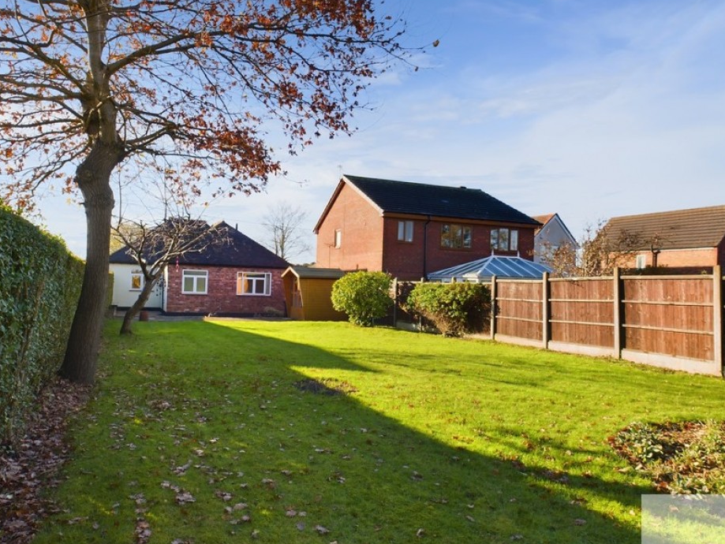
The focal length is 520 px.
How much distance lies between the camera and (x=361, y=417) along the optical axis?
25.3ft

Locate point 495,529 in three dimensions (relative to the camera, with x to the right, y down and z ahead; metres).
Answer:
(1.09, 2.13, 4.29)

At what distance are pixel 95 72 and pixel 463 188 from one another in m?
28.6

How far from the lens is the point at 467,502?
4.80 meters

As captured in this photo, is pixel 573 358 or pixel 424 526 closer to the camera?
pixel 424 526

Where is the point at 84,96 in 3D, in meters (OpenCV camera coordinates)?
(-4.97, -3.13, 9.23)

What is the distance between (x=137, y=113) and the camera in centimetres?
955

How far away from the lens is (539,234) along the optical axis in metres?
49.0

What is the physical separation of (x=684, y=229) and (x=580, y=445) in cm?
3969

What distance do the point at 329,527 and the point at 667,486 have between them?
3.35m

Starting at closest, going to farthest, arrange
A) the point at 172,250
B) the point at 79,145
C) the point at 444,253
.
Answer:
the point at 79,145
the point at 172,250
the point at 444,253

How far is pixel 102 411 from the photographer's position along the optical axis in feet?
24.5

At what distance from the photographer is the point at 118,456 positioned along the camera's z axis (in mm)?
5553

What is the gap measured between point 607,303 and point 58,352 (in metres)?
13.1

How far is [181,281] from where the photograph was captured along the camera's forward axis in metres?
31.8

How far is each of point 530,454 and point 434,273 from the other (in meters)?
23.4

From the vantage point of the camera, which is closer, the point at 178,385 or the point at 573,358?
the point at 178,385

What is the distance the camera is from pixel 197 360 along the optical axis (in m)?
12.4

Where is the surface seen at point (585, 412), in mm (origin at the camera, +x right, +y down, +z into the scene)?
(3322, 2118, 7953)

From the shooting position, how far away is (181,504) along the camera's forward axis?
14.6 feet

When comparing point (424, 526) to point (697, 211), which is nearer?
point (424, 526)

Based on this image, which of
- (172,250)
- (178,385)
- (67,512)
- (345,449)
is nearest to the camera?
(67,512)

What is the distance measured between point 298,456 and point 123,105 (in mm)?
7150
